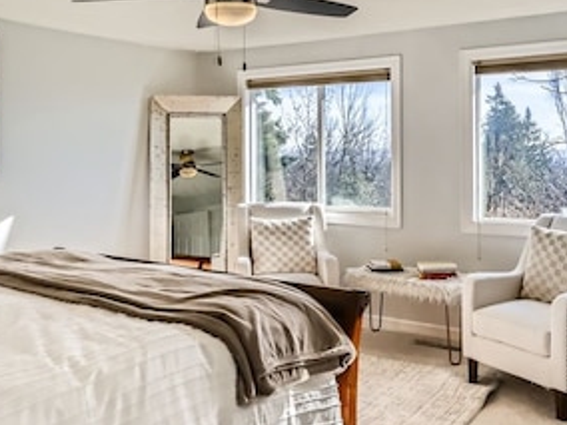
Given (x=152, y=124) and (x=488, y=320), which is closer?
(x=488, y=320)

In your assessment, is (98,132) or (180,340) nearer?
(180,340)

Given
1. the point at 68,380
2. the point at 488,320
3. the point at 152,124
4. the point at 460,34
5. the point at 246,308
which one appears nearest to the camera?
the point at 68,380

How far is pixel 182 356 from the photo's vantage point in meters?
1.86

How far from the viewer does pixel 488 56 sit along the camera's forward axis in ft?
14.8

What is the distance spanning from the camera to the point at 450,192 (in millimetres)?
4769

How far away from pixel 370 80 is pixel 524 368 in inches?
99.0

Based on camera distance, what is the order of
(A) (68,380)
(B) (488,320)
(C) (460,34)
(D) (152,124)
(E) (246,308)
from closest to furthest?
(A) (68,380) → (E) (246,308) → (B) (488,320) → (C) (460,34) → (D) (152,124)

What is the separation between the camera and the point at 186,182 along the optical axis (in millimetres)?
5759

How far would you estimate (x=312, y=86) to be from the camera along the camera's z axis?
5.46 m

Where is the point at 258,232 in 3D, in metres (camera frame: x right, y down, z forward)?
(-0.18, 0.14, 5.00)

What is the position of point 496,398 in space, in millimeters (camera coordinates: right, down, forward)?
(1184, 1024, 3676)

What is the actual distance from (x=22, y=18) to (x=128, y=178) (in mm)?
1531

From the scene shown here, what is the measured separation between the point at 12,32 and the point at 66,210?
4.41 ft

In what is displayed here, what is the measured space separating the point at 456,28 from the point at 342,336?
308cm

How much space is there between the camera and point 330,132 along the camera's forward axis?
5.42m

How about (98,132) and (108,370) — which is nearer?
(108,370)

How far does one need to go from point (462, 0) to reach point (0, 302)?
3.06 metres

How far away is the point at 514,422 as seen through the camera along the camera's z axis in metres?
3.34

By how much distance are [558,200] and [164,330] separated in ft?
10.9

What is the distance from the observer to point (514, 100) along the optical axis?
14.9 feet

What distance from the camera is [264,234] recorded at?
4.98 meters

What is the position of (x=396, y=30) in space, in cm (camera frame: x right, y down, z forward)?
(86, -138, 489)
